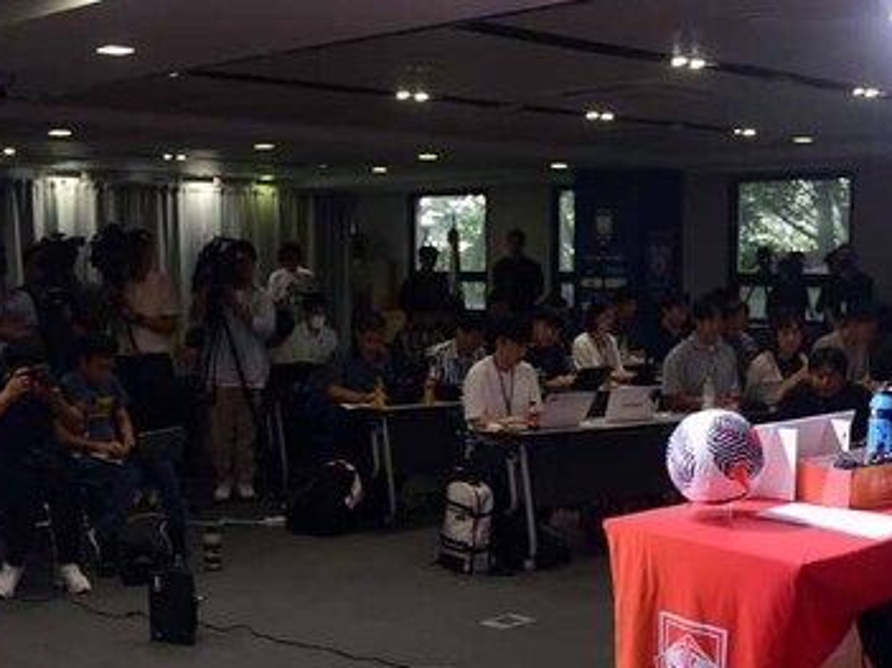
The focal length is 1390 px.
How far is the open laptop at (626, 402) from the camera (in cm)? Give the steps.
Edges: (606, 404), (655, 404)
Physical size ~ 26.2 cm
Apparent size = 655 - 606 = 49 px
Distance from the camera = focal length * physical size / apparent size = 1390 * 26.2 / 49 = 743.2 cm
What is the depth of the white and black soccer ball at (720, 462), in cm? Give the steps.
Edges: (665, 456), (764, 456)
Physical size ~ 23.2 cm
Apparent size = 764 - 665 = 99 px
Distance from the camera = focal length * physical size / apparent size = 1390 * 23.2 / 99 = 325.7 cm
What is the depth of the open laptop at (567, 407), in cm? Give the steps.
Edges: (541, 409), (590, 409)
Physical size ~ 24.7 cm
Apparent size = 590 - 541 = 49 px
Distance from the camera = focal length * physical size / apparent size = 1390 * 24.7 / 49 = 700.7 cm
